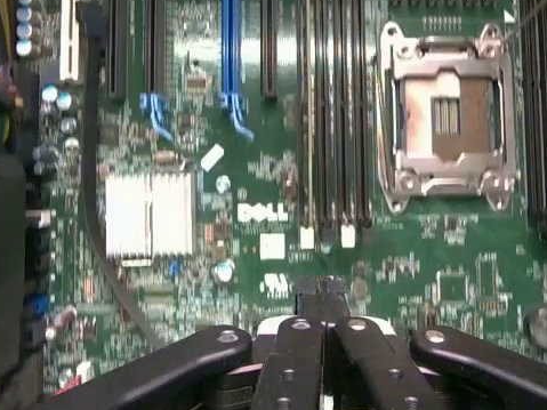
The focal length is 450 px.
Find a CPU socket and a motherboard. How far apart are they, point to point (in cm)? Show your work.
CPU socket: pixel (445, 129), depth ≈ 24.3 cm
Motherboard: pixel (323, 107), depth ≈ 24.1 cm
Offset across the image ≈ 6.7 cm
Depth offset = 24.3 − 24.1 = 0.2 cm
Straight-line distance = √(offset across the image² + depth offset²) = √(6.7² + 0.2²) = 6.7 cm
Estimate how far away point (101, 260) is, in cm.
23.0
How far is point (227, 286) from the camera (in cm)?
23.8
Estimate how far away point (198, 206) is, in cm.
23.9
